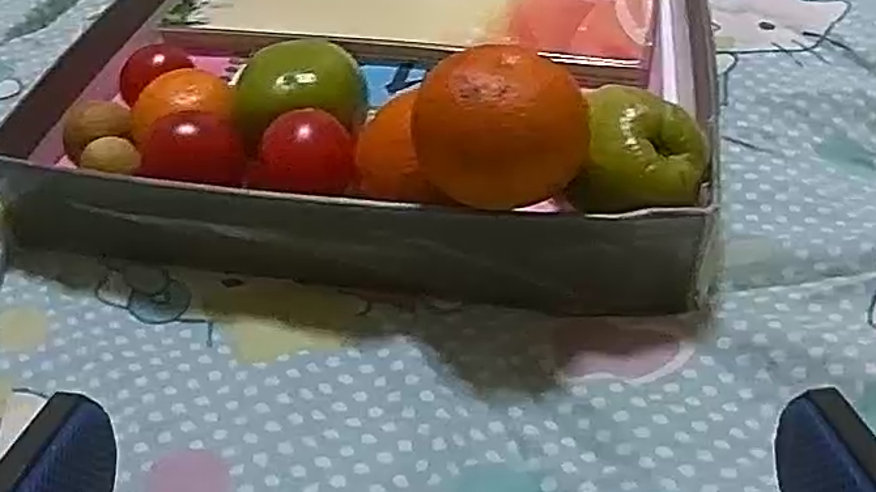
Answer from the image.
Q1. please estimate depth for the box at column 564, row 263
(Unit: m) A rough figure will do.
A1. 0.20

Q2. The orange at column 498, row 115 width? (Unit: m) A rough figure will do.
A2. 0.04

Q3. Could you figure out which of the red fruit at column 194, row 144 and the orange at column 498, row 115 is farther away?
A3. red fruit

